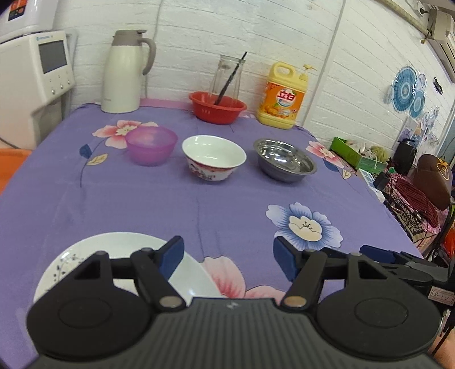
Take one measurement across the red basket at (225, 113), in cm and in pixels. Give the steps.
Physical size: about 14.1 cm
Edge pixels: (192, 104), (239, 113)
Apparent size = sqrt((239 - 192)^2 + (113 - 104)^2) = 48 px
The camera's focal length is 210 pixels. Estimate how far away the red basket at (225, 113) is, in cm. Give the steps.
Distance from the camera = focal length * physical size / apparent size = 210 * 14.1 / 48 = 61.7 cm
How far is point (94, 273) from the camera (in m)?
0.08
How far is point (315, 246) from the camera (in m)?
0.30
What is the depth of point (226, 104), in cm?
61.4
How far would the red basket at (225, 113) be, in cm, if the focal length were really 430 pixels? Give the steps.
Distance from the camera = focal length * physical size / apparent size = 430 * 14.1 / 48 = 126.3 cm
